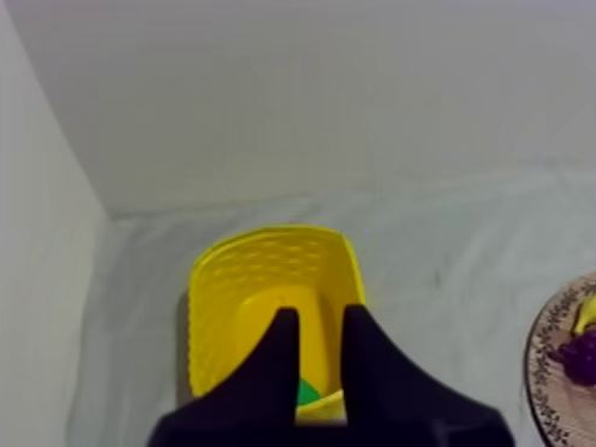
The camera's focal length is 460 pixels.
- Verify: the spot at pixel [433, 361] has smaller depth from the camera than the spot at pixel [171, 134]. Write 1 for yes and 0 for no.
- 1
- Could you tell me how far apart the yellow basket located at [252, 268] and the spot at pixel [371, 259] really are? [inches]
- 6.8 inches.
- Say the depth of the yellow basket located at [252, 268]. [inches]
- 23.5 inches.
